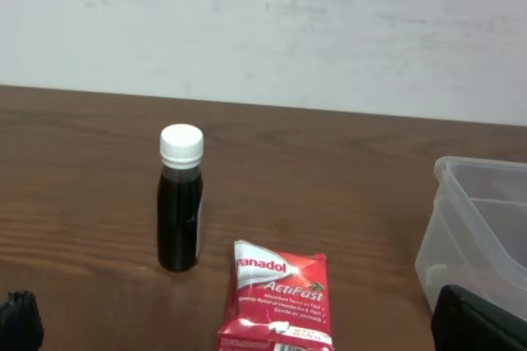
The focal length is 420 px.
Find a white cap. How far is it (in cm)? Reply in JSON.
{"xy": [182, 136], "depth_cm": 28.1}
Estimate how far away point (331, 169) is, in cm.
47.4
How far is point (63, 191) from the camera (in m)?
0.402
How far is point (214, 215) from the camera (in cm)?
38.9
